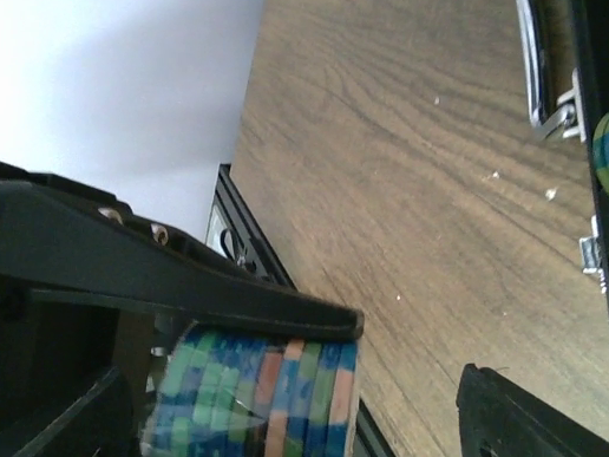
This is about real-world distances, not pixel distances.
Q: How far apart, point to point, are the point at (292, 135) and the point at (382, 249)?
A: 8.0 in
Q: Distance of the point at (321, 403) relative to the point at (446, 65)?
A: 9.9 in
Q: checking depth order, the point at (23, 70) or the point at (446, 65) nearer the camera?
A: the point at (446, 65)
Q: Depth comparison between the point at (557, 359) and the point at (382, 249): which is farther?
A: the point at (382, 249)
Q: How far off is the point at (557, 359) from the point at (8, 33)?
A: 25.8 in
Q: What depth would a depth sensor at the camera report for the point at (321, 403)?
A: 3.2 in
Q: How far off is the point at (8, 33) from whoever took this picture?
A: 21.5 in
